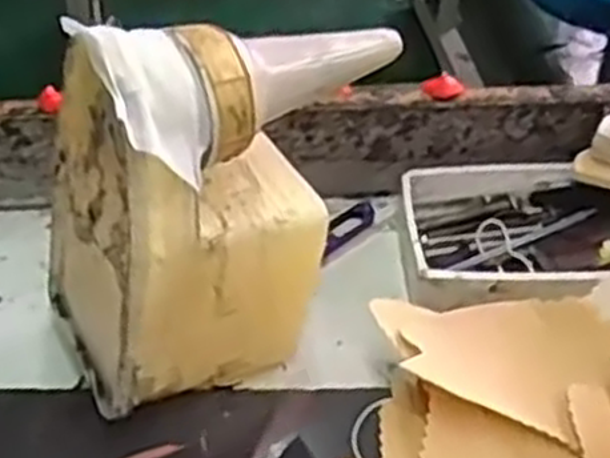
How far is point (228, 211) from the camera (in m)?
0.485
